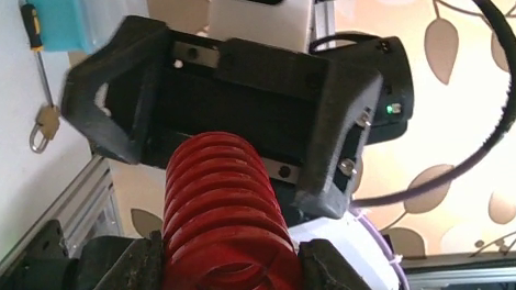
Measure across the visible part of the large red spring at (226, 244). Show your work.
Real size ≈ 2.6 cm
Edges: (165, 241), (293, 248)
Apparent size = sqrt((293 - 165)^2 + (248 - 241)^2) = 128 px
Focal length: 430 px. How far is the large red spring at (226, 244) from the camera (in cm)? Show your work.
Depth = focal length * real size / apparent size = 430 * 2.6 / 128 = 8.7 cm
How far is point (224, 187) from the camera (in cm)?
10.5
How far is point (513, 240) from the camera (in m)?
0.789
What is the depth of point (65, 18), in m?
0.568
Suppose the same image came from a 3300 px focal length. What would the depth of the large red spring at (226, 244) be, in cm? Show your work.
Depth = focal length * real size / apparent size = 3300 * 2.6 / 128 = 67.0 cm
